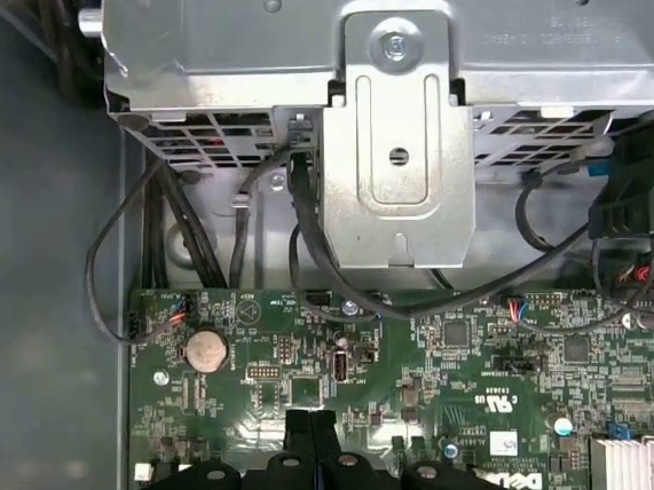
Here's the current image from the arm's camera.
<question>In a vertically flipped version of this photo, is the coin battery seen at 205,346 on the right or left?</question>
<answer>left</answer>
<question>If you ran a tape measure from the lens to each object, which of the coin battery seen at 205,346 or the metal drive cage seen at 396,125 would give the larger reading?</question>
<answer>the coin battery</answer>
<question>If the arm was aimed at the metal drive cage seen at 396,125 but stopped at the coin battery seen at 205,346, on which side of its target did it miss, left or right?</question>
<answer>left</answer>
